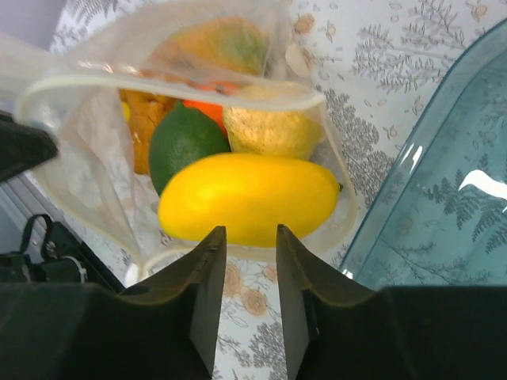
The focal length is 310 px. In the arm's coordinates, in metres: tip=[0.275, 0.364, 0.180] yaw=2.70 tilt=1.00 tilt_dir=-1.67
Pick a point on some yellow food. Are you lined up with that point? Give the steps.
Yellow food: at (247, 193)
Where the gripper would land, going straight down: (333, 221)
Error right in the image: about -0.015 m
Error up in the image: about 0.020 m
Image right, in the arm's axes = (cos(yaw), sin(yaw)) = (cos(2.70), sin(2.70)) = (-0.904, 0.427)
Image up, in the arm's axes = (-sin(yaw), cos(yaw)) = (-0.427, -0.904)
Move = error right * image right + error up * image up = -0.015 * (-0.904, 0.427) + 0.020 * (-0.427, -0.904) = (0.005, -0.024) m
Target = tip + move = (0.275, 0.364) + (0.005, -0.024) = (0.280, 0.340) m
Length of the move = sqrt(0.005^2 + (-0.024)^2) = 0.025 m
Lined up (within 0.02 m)? 0.025 >= 0.02, so no
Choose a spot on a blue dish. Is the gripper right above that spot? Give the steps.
Blue dish: at (433, 229)
Where the gripper would land, going straight down: (333, 221)
Error right in the image: about 0.083 m
Error up in the image: about -0.005 m
Image right, in the arm's axes = (cos(yaw), sin(yaw)) = (cos(2.70), sin(2.70)) = (-0.904, 0.427)
Image up, in the arm's axes = (-sin(yaw), cos(yaw)) = (-0.427, -0.904)
Move = error right * image right + error up * image up = 0.083 * (-0.904, 0.427) + (-0.005) * (-0.427, -0.904) = (-0.073, 0.040) m
Target = tip + move = (0.275, 0.364) + (-0.073, 0.040) = (0.202, 0.404) m
Length of the move = sqrt((-0.073)^2 + 0.040^2) = 0.083 m
Lined up (within 0.02 m)? 0.083 >= 0.02, so no
